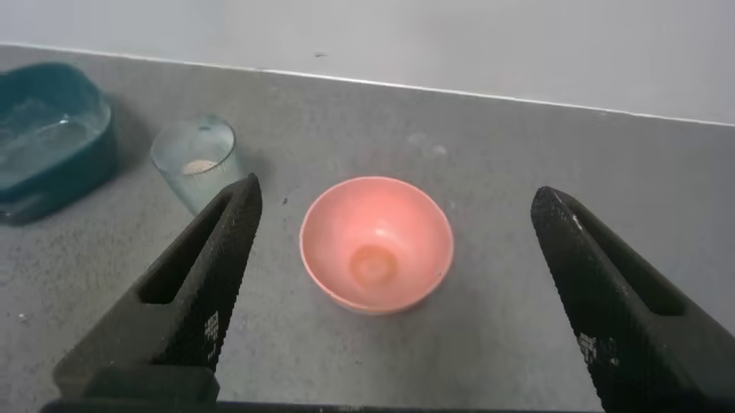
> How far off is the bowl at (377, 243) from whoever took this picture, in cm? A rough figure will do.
43 centimetres
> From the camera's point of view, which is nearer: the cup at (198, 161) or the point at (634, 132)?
the cup at (198, 161)
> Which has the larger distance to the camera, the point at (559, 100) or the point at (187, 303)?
the point at (559, 100)
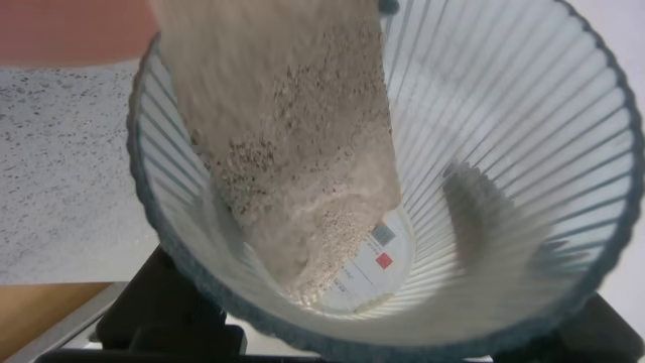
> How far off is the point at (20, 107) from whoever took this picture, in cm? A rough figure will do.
18 centimetres
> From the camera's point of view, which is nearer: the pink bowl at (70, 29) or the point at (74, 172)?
the pink bowl at (70, 29)
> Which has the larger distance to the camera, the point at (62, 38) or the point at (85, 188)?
the point at (85, 188)
